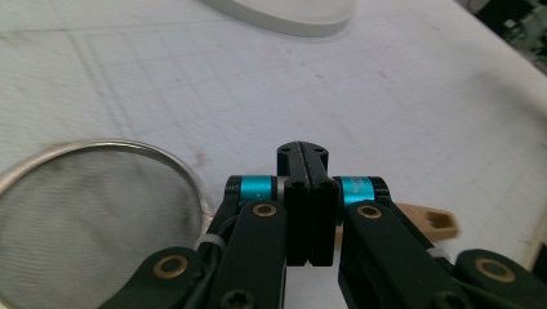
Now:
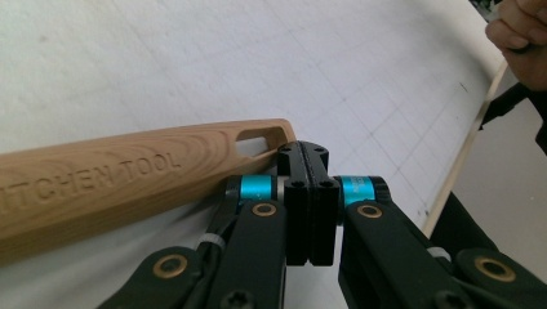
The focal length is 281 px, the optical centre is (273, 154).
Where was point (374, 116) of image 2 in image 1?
[473, 168]
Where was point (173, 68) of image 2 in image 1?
[354, 137]
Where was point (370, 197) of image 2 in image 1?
on the gripper
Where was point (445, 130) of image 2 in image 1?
[532, 182]
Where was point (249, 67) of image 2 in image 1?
[391, 135]
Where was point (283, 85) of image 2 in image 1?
[411, 146]
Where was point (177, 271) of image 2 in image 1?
on the gripper
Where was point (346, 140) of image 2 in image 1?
[457, 184]
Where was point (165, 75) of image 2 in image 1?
[352, 140]
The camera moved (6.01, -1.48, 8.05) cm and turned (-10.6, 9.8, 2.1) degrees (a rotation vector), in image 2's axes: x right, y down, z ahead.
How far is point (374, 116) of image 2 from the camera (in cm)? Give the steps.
In image 1: (473, 168)
Lens distortion: small
Without the rotation = (473, 168) rotated by (10.6, -9.8, -2.1) degrees = (409, 111)
Parallax in x = 409 - 374 = 35 px
Pixels from centre = 409 - 273 = 136 px
Depth = (focal length × move right - pixels from centre × move ahead) / parallax = (281 × 6.01 - 136 × 8.05) / 35 = (1688.81 - 1094.8) / 35 = 594.01 / 35 = 17.0 cm
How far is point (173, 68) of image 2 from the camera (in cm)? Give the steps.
In image 1: (354, 137)
Lens distortion: small
Without the rotation = (354, 137) rotated by (10.6, -9.8, -2.1) degrees = (304, 83)
Parallax in x = 304 - 173 = 131 px
Pixels from centre = 304 - 273 = 31 px
Depth = (focal length × move right - pixels from centre × move ahead) / parallax = (281 × 6.01 - 31 × 8.05) / 131 = (1688.81 - 249.55) / 131 = 1439.26 / 131 = 11.0 cm
